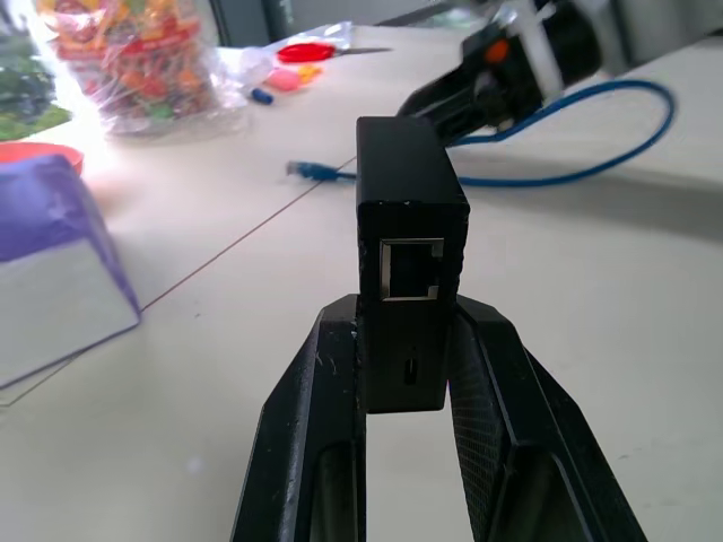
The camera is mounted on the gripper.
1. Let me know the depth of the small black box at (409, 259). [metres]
0.080 m
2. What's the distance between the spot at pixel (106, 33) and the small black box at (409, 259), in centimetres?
40.8 cm
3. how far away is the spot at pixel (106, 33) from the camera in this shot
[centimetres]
36.4 cm
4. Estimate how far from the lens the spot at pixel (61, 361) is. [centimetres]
20.2 cm
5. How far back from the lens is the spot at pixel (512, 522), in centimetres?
6.4 cm
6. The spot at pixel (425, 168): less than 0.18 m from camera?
yes
